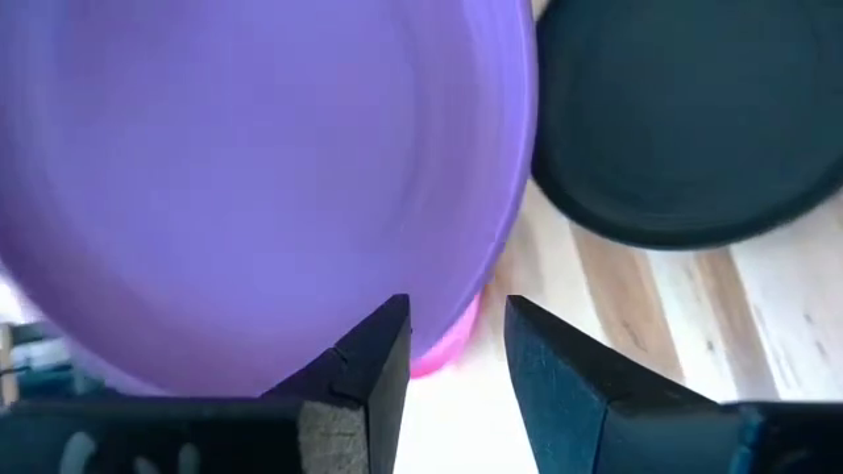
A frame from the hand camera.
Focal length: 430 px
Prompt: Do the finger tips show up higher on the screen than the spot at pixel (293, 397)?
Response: Yes

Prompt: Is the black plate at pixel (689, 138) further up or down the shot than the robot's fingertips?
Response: Up

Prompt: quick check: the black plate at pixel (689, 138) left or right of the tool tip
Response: Right

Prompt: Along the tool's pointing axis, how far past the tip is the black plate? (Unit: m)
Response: 0.163 metres

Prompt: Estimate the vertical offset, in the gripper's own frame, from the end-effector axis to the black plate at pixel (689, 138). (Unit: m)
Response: 0.026 metres up

